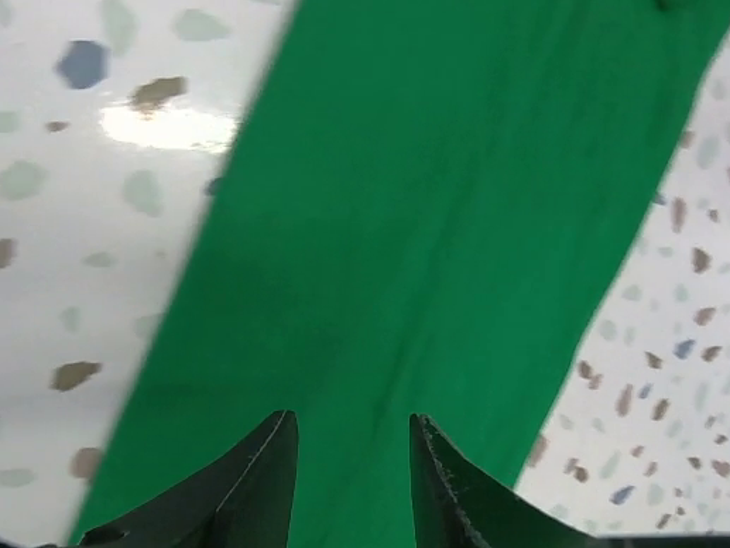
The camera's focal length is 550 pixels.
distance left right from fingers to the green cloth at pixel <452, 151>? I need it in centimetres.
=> 4.0 cm to the right
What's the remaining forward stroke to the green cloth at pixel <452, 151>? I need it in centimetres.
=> 13.5 cm
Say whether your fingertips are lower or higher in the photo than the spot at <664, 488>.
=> higher
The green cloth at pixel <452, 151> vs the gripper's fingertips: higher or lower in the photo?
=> higher
